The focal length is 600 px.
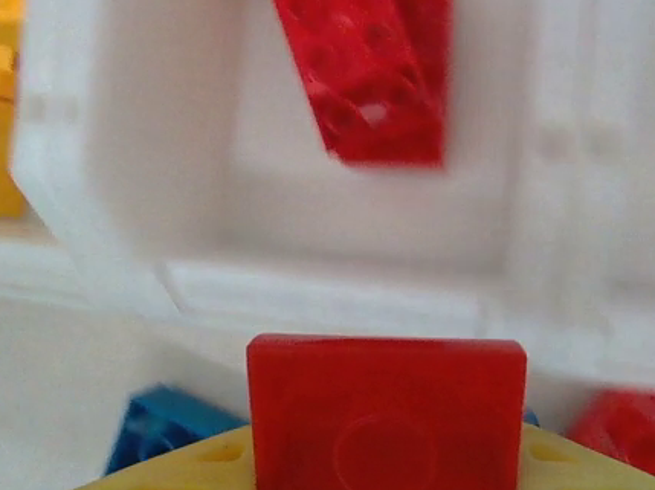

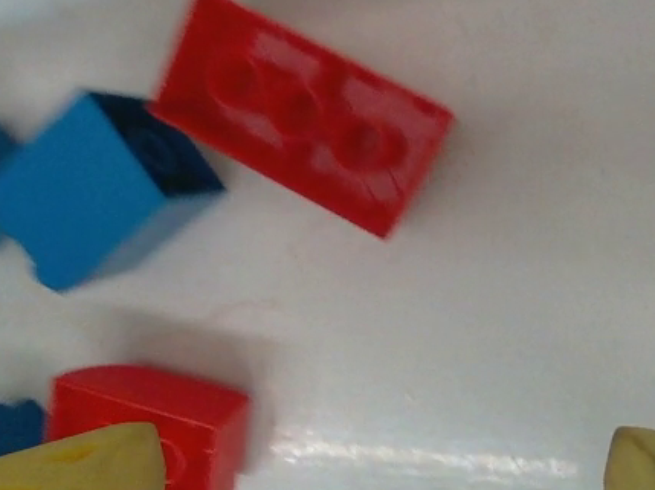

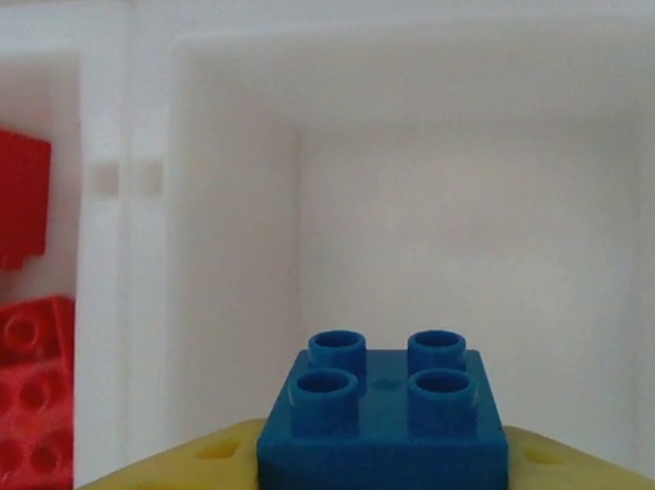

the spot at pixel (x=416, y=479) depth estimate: 71 mm.
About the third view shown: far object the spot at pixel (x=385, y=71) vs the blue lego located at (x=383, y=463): The spot at pixel (x=385, y=71).
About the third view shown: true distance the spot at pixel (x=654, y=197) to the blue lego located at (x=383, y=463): 114 mm.
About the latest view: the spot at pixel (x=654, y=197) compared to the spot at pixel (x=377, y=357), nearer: The spot at pixel (x=377, y=357).
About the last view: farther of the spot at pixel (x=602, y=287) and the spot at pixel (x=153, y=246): The spot at pixel (x=602, y=287).
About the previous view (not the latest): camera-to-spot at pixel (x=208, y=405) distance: 161 mm.
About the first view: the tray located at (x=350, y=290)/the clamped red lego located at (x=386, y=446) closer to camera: The clamped red lego.
